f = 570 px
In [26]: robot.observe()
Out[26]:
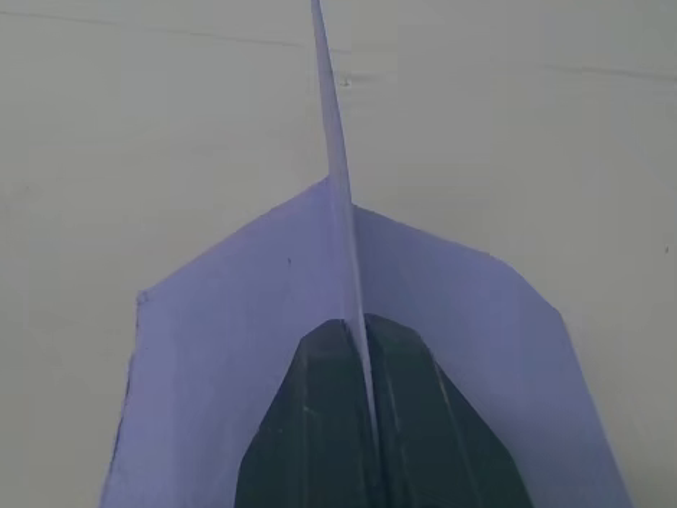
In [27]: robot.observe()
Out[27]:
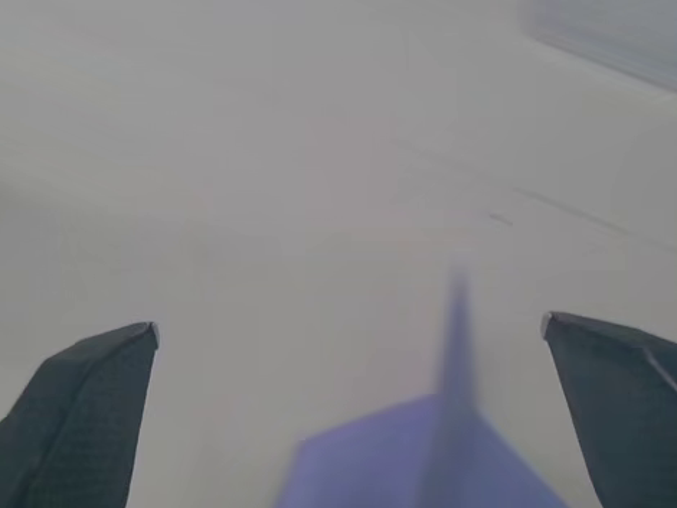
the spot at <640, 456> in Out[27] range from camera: 0.08 m.
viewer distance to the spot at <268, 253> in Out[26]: 0.13 m.
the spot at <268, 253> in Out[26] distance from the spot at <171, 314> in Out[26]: 0.03 m.
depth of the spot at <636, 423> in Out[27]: 0.08 m.
